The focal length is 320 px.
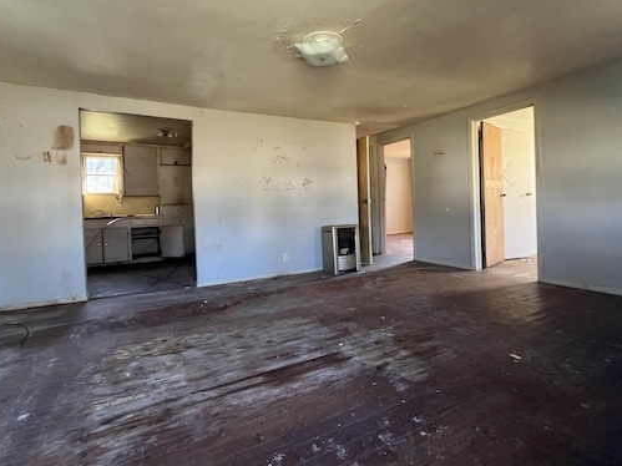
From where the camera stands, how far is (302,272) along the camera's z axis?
5176 millimetres

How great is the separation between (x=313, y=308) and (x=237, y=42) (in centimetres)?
257

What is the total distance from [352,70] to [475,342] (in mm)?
2656

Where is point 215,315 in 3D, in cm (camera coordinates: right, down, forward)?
(-95, 80, 321)

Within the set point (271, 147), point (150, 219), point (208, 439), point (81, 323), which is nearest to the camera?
point (208, 439)

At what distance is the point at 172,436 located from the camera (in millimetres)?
1564

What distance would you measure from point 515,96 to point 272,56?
3.30 metres

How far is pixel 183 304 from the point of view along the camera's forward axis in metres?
3.60

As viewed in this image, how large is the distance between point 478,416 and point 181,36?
10.3ft

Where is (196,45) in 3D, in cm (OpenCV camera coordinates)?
(-96, -157, 251)

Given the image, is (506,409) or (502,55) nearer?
(506,409)

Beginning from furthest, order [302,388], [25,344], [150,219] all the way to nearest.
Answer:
1. [150,219]
2. [25,344]
3. [302,388]

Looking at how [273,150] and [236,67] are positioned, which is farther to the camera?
[273,150]

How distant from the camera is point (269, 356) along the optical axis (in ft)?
7.64

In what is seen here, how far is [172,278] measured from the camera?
4.96m

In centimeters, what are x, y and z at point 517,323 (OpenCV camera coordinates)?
(176, 75, 283)

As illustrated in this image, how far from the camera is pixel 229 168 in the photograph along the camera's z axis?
4481mm

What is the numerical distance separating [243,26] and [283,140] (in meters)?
2.60

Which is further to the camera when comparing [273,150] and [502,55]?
[273,150]

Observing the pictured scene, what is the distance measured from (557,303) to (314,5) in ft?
11.7

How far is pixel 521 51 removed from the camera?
9.26 feet

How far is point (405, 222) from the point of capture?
35.9ft

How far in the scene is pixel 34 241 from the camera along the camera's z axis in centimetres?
356
